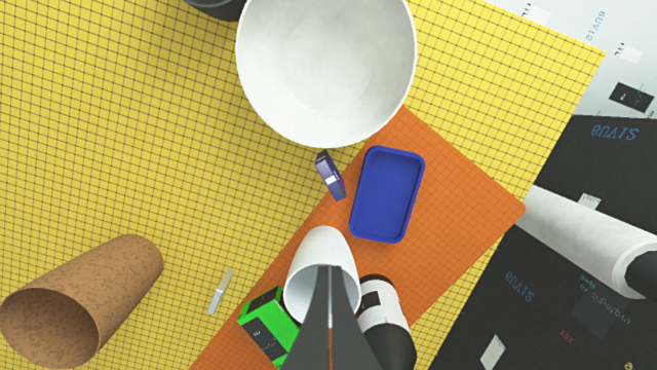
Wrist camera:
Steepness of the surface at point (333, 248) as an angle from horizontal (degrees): 87
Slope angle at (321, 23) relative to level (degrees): 0
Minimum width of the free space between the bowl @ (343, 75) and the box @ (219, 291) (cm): 21.2
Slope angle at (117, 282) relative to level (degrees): 87
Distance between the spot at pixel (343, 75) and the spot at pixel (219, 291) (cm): 30.2
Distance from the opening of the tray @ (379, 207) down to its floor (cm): 0.8
